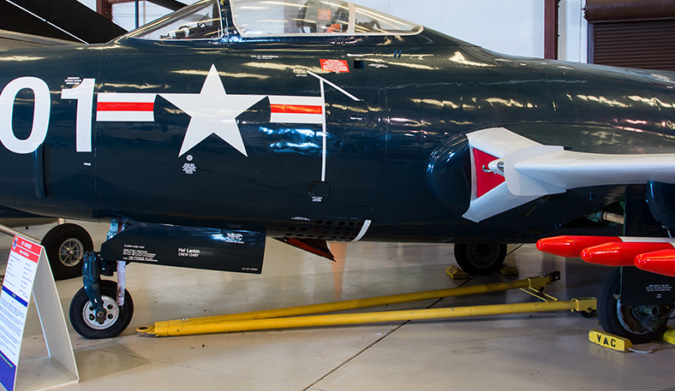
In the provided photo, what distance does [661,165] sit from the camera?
9.84 ft

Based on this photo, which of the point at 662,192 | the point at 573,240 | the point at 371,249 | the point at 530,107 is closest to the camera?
the point at 573,240

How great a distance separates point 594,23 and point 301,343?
887cm

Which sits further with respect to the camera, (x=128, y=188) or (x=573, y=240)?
(x=128, y=188)

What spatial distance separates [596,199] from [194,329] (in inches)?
122

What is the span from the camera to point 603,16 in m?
10.5

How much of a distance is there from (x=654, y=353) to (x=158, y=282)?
15.0ft

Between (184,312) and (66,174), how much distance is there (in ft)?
5.82

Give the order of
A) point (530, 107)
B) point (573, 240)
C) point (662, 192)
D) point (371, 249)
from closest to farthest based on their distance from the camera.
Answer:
point (573, 240) → point (662, 192) → point (530, 107) → point (371, 249)

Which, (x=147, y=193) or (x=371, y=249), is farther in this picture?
(x=371, y=249)

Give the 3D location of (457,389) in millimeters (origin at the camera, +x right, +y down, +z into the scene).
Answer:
(704, 1115, 3667)

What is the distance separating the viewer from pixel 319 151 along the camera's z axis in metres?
4.16

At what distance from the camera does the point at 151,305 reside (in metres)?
5.63

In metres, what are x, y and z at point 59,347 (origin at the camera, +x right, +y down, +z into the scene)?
(-1.65, 0.90, 3.93)

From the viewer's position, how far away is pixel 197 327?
15.6ft

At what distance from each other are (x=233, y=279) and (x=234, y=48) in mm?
3036

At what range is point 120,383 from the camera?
3.83m

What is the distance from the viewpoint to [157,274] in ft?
22.9

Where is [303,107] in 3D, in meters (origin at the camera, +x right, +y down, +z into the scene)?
(-0.21, -0.59, 4.16)

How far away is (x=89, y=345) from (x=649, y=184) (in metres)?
3.89

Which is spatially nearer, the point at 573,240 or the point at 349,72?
the point at 573,240

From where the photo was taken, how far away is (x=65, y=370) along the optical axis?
3991mm

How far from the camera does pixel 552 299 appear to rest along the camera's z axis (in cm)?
554
